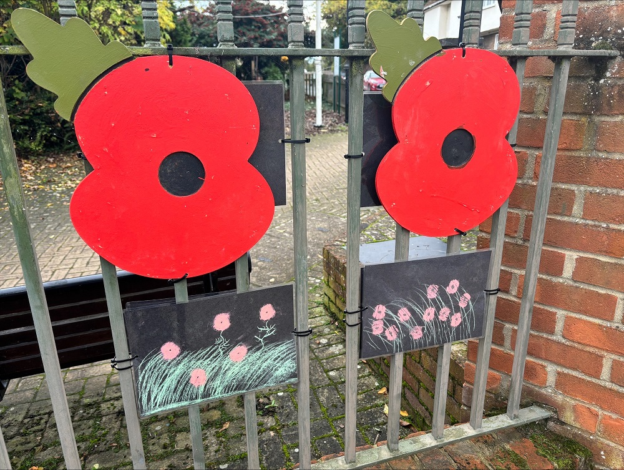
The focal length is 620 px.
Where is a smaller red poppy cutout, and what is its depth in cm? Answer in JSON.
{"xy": [450, 144], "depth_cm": 129.0}
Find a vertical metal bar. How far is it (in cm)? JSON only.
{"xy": [397, 357], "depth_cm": 140.7}
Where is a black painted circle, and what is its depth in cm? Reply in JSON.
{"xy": [181, 173], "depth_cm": 112.3}
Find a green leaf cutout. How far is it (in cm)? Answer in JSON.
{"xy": [64, 55], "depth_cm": 101.7}
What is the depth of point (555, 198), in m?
1.485
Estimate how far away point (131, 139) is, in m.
1.076
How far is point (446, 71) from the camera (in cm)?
122.9
